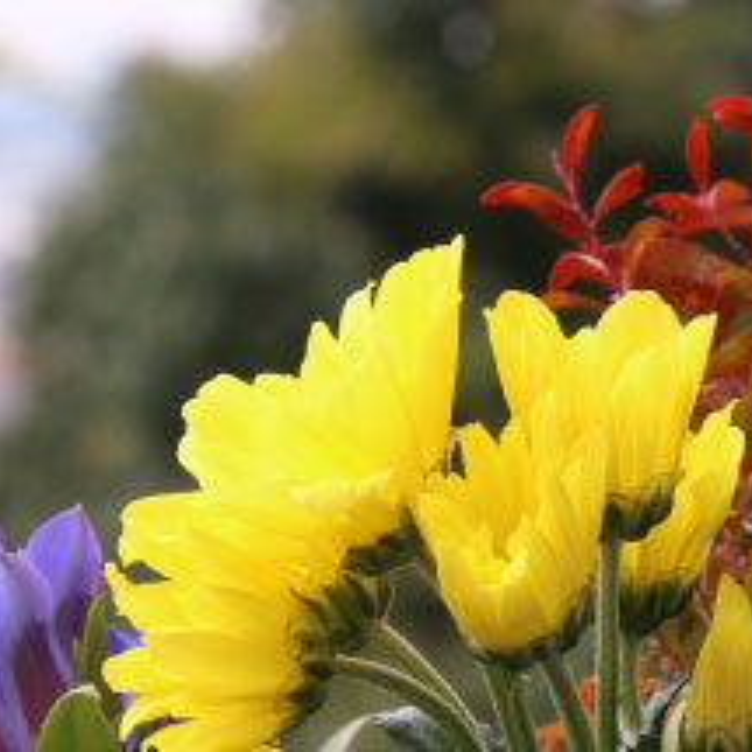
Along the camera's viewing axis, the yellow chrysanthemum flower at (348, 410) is 52.1 cm out.
